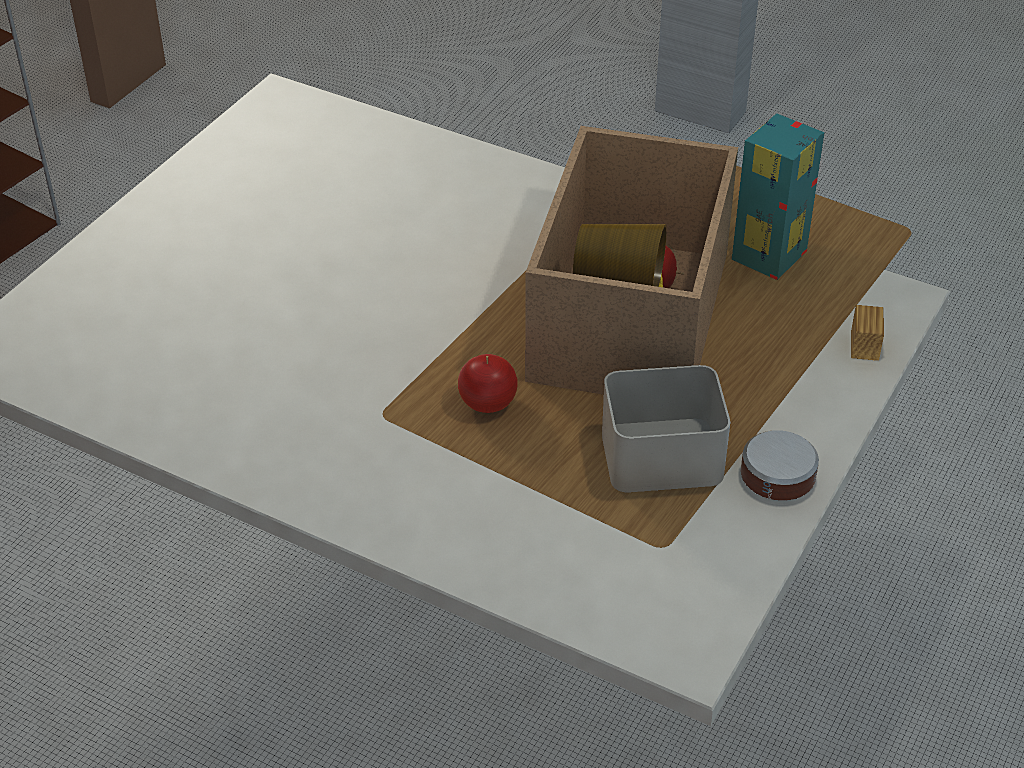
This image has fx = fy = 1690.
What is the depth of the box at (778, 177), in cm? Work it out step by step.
Real span ≈ 20.3 cm
Opposite edges: (764, 273), (787, 118)
Span in the image = sqrt((787 - 764)^2 + (273 - 118)^2) = 157 px
Depth = focal length * real span / span in the image = 1690 * 20.3 / 157 = 218.5 cm
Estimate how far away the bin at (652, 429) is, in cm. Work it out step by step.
Real span ≈ 14.3 cm
Opposite edges: (602, 433), (729, 424)
Span in the image = sqrt((729 - 602)^2 + (433 - 424)^2) = 127 px
Depth = focal length * real span / span in the image = 1690 * 14.3 / 127 = 190.3 cm
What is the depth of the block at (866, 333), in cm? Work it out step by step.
Real span ≈ 6.5 cm
Opposite edges: (865, 359), (869, 306)
Span in the image = sqrt((869 - 865)^2 + (359 - 306)^2) = 53 px
Depth = focal length * real span / span in the image = 1690 * 6.5 / 53 = 207.3 cm
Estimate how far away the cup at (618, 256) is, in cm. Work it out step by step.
Real span ≈ 6.5 cm
Opposite edges: (615, 279), (623, 224)
Span in the image = sqrt((623 - 615)^2 + (279 - 224)^2) = 56 px
Depth = focal length * real span / span in the image = 1690 * 6.5 / 56 = 196.2 cm
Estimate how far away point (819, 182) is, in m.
3.64
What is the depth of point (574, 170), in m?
2.08
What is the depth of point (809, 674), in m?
2.68
